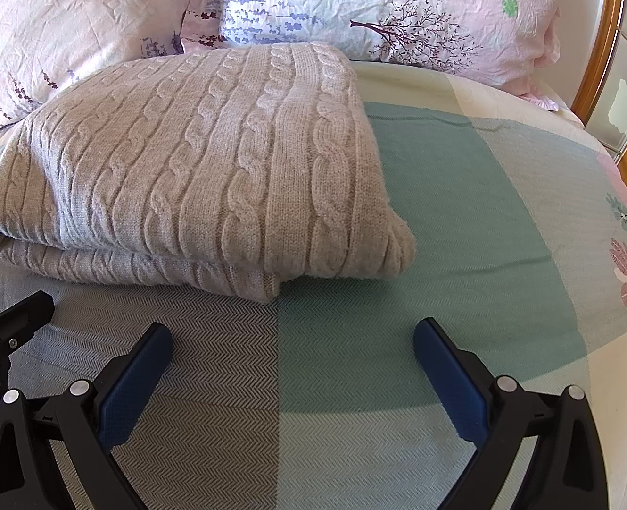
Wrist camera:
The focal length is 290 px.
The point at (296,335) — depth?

The depth is 0.111 meters.

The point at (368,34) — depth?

The depth is 0.229 meters.

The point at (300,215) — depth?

The depth is 0.087 meters.

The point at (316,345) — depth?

The depth is 0.109 meters.

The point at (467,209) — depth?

The depth is 0.154 meters.

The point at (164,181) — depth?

The depth is 0.086 meters.

